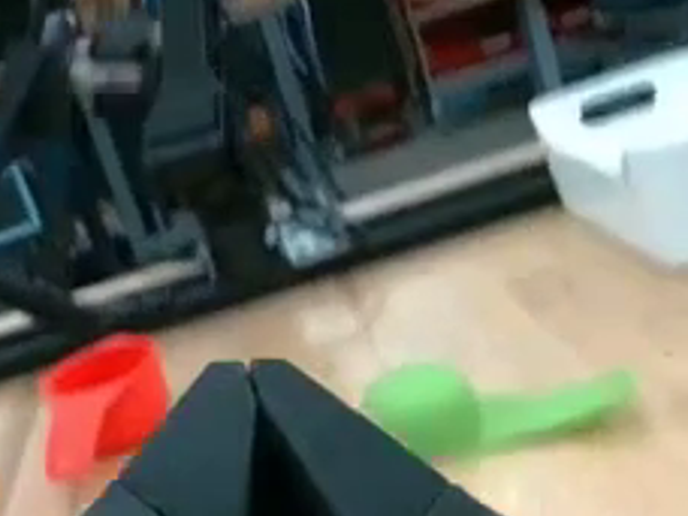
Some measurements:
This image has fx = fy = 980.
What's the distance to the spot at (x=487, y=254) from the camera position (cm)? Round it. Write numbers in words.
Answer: Seventy-one centimetres.
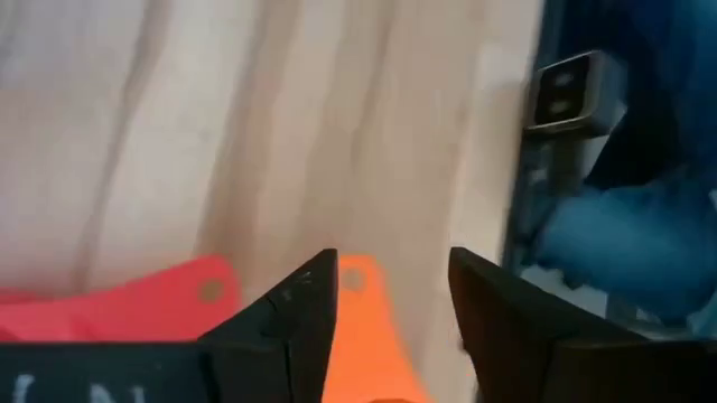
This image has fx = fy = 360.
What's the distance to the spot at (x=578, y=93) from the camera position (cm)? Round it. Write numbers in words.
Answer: Twenty-one centimetres.
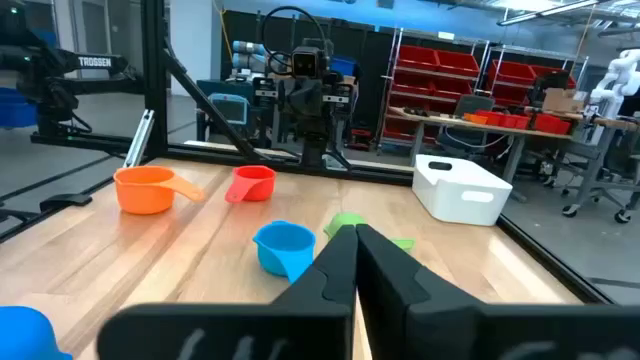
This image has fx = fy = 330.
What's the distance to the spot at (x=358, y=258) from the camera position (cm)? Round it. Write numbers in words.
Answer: Eight centimetres.
